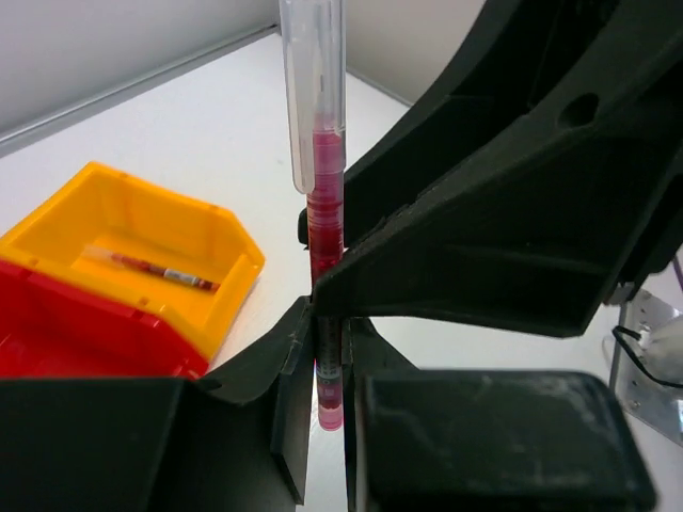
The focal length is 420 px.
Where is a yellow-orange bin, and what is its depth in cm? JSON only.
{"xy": [108, 208], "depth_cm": 40.6}
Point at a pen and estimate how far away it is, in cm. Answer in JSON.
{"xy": [314, 31], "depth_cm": 8.3}
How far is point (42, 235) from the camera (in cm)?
33.9
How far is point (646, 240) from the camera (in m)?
0.111
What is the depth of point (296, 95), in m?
0.091
